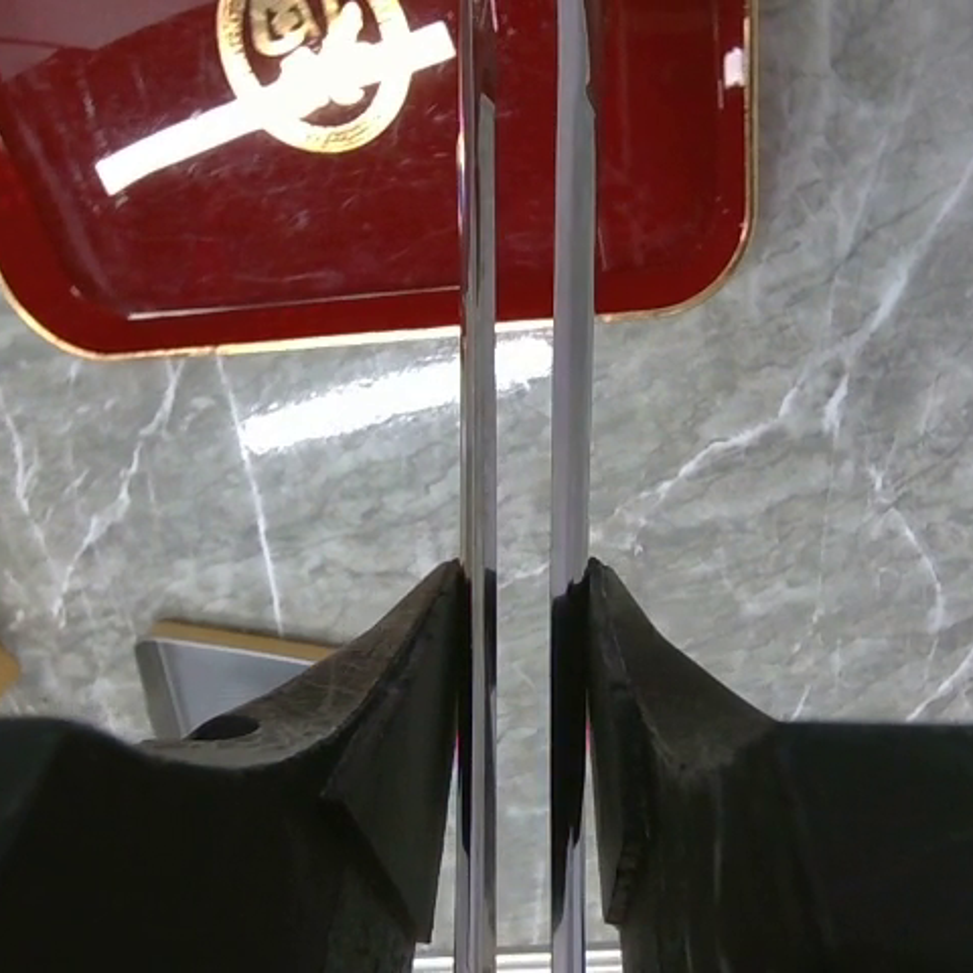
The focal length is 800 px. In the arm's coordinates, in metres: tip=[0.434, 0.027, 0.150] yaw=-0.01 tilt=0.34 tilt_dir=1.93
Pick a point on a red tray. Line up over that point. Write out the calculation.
Red tray: at (305, 228)
Spot straight below the gripper: (592, 322)
Gap right in the image ≈ -0.091 m
Gap up in the image ≈ 0.030 m
Image right, in the arm's axes = (cos(yaw), sin(yaw)) = (cos(-0.01), sin(-0.01)) = (1.000, -0.010)
Image up, in the arm's axes = (-sin(yaw), cos(yaw)) = (0.010, 1.000)
Move = gap right × image right + gap up × image up = -0.091 × (1.000, -0.010) + 0.030 × (0.010, 1.000) = (-0.091, 0.031) m
Goal = tip + move = (0.434, 0.027) + (-0.091, 0.031) = (0.343, 0.058) m
Distance to move = √((-0.091)² + 0.031²) = 0.096 m
Lined up to begin with (within 0.02 m)? 0.096 ≥ 0.02, so no
